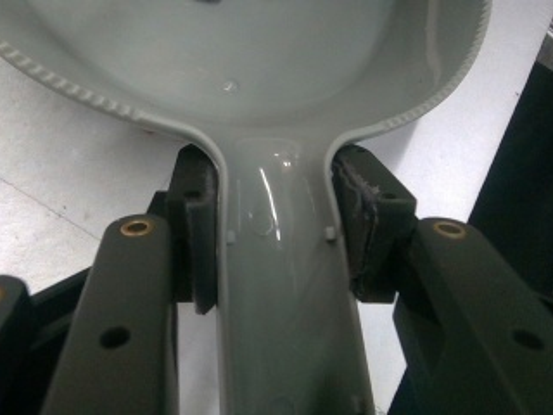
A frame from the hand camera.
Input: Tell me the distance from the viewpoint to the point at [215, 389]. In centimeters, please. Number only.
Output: 11.6
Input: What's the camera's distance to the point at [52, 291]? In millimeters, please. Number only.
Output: 68
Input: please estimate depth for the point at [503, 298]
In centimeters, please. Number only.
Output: 6.4
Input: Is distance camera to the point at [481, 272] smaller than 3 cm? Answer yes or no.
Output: No.
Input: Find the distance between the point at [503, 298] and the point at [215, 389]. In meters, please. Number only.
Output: 0.088
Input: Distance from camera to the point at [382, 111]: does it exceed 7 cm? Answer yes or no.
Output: Yes.
